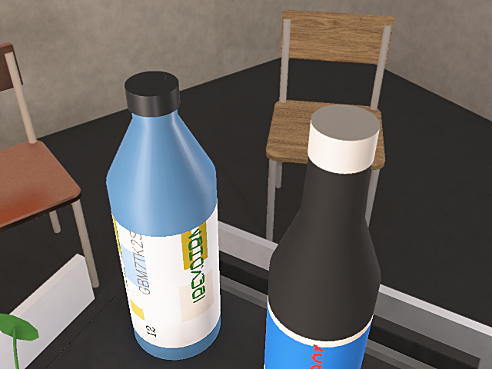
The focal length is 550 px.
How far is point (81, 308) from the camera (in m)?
1.20
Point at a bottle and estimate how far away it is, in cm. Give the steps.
Location: (166, 223)
Opposite edges: (113, 224), (217, 205)
Apparent size = sqrt((217 - 113)**2 + (224 - 205)**2) = 106 px
Real size ~ 6.6 cm
Depth = focal length * real size / apparent size = 550 * 6.6 / 106 = 34.2 cm
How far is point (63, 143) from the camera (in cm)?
290.6
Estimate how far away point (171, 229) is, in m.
0.33
